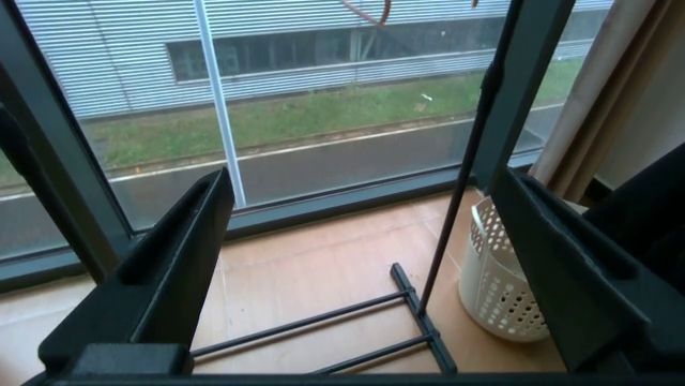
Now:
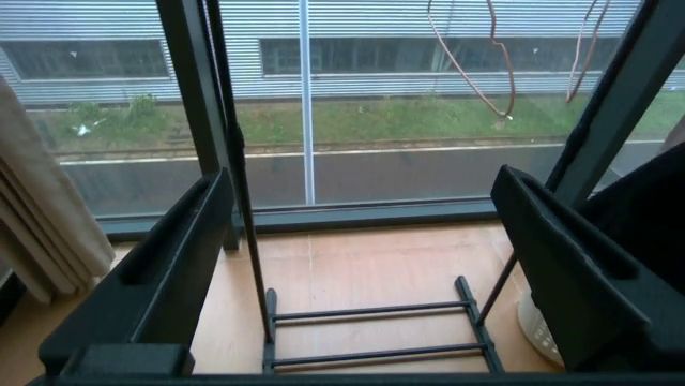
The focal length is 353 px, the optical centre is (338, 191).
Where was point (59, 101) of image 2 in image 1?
out of view
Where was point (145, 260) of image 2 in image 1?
on the gripper
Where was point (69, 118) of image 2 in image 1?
out of view
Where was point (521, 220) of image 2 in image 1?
on the gripper
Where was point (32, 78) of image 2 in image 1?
out of view
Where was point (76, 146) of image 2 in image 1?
out of view
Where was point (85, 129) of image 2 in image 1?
out of view
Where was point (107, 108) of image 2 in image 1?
out of view
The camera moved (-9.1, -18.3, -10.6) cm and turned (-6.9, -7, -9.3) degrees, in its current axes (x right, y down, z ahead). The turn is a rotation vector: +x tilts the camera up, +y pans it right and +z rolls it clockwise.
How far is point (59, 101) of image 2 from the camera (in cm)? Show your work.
In image 1: out of view, so can't triangulate
Estimated depth ≈ 89.0 cm
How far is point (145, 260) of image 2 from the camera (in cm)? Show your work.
In image 1: it moves with the camera, so can't triangulate
Estimated depth ≈ 15.0 cm
